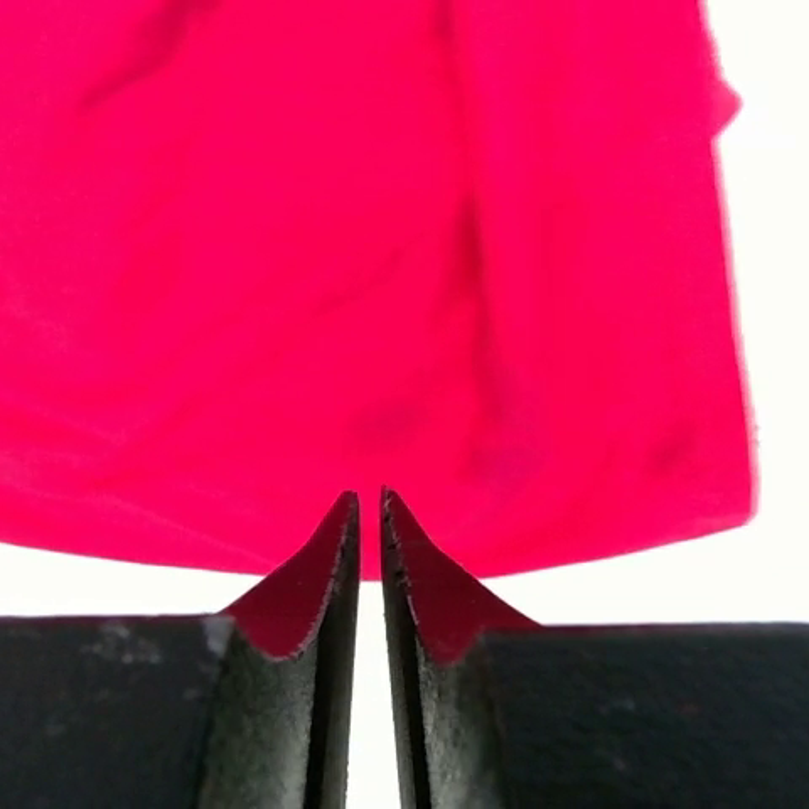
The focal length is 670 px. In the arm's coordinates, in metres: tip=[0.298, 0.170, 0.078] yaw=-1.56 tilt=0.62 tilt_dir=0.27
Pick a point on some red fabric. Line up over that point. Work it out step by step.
Red fabric: at (186, 270)
Where the gripper would land: (411, 412)
Offset right in the image ≈ -0.072 m
Offset up in the image ≈ 0.044 m
Image right, in the arm's axes = (cos(yaw), sin(yaw)) = (cos(-1.56), sin(-1.56)) = (0.011, -1.000)
Image up, in the arm's axes = (-sin(yaw), cos(yaw)) = (1.000, 0.011)
Move = offset right · image right + offset up · image up = -0.072 · (0.011, -1.000) + 0.044 · (1.000, 0.011) = (0.043, 0.072) m
Target = tip + move = (0.298, 0.170) + (0.043, 0.072) = (0.341, 0.242) m
Length of the move = √(0.043² + 0.072²) = 0.084 m
Lined up before moving (within 0.02 m)? 0.084 ≥ 0.02, so no
